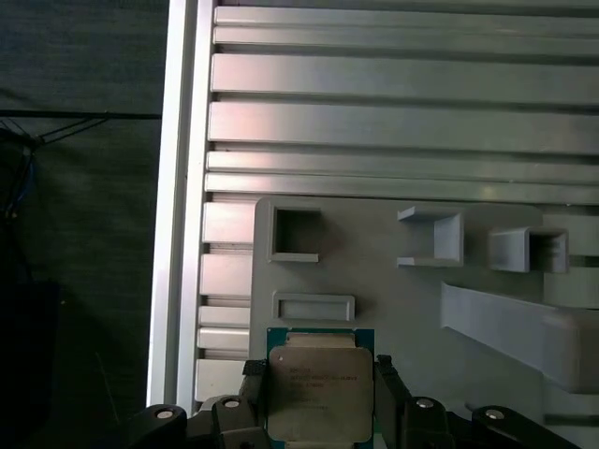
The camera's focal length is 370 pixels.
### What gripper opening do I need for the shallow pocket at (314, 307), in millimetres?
18 mm

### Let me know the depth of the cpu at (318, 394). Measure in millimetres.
148 mm

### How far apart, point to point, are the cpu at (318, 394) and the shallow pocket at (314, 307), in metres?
0.112 m

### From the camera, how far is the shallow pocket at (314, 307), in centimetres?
25.9 cm

